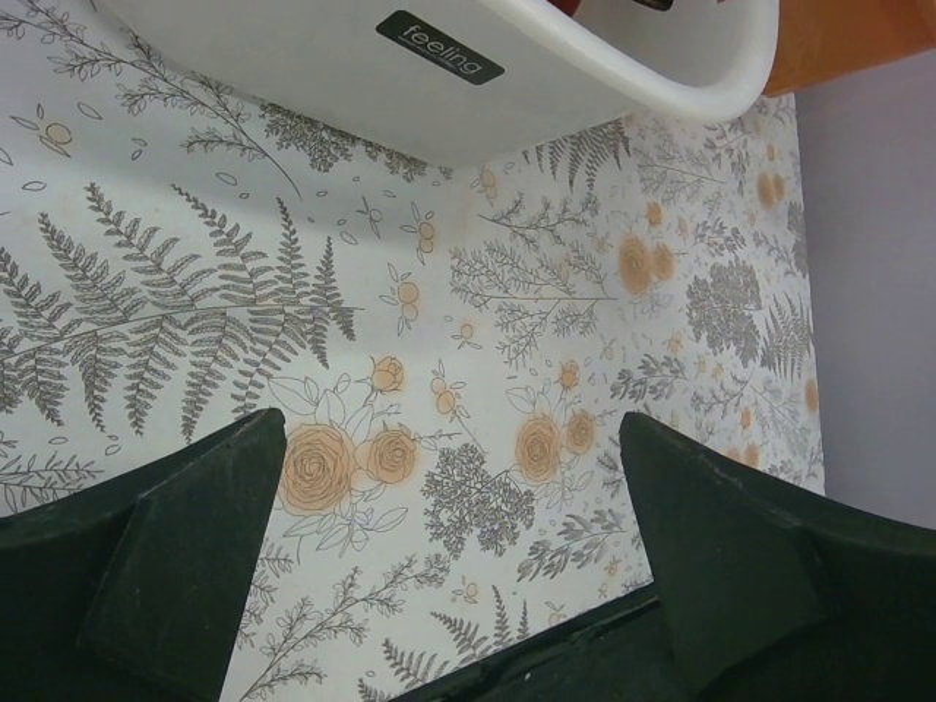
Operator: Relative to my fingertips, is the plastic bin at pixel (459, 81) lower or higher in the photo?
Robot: Higher
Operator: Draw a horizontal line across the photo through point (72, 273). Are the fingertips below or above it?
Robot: Below
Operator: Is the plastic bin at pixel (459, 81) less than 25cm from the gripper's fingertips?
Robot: Yes
